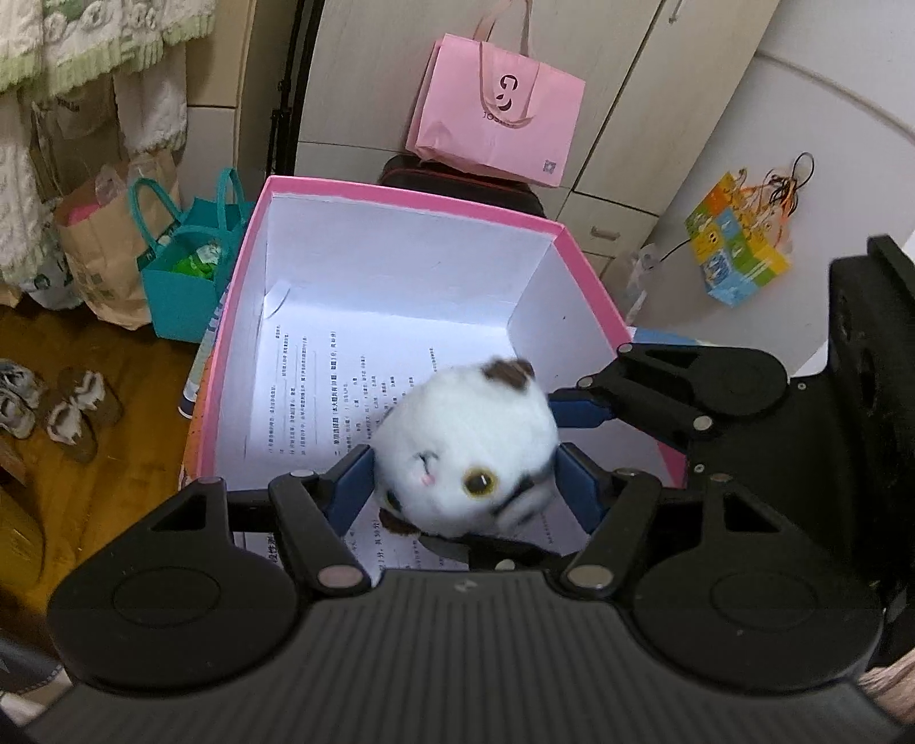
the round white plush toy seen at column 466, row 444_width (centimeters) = 6.5
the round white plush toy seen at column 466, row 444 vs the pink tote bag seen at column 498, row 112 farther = pink tote bag
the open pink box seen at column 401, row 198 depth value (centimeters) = 25.4
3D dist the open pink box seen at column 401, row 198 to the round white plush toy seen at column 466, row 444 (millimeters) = 180
